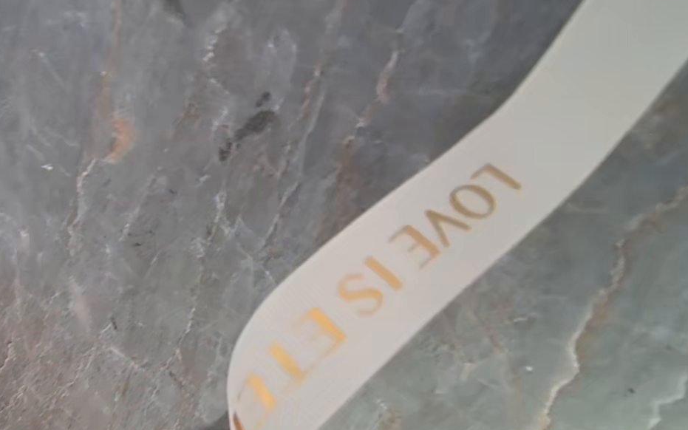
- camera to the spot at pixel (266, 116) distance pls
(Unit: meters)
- 0.172 m.
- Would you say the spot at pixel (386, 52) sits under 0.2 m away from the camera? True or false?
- True.
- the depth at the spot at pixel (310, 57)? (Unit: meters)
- 0.165 m.
